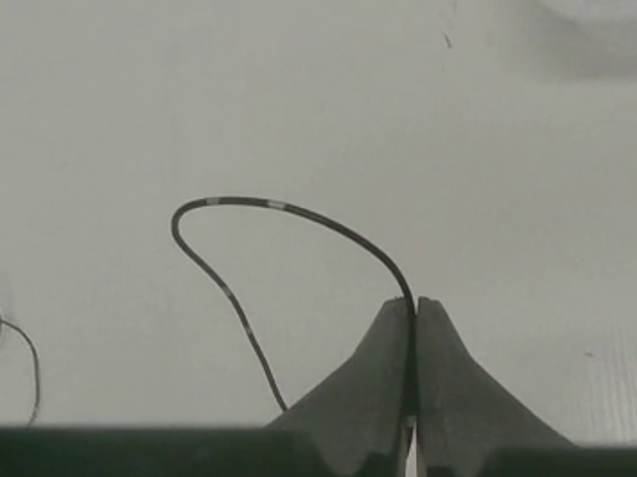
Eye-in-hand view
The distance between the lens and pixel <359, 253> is 49.4 centimetres.
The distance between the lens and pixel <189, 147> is 55.4 centimetres.
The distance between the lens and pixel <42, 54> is 61.7 centimetres.
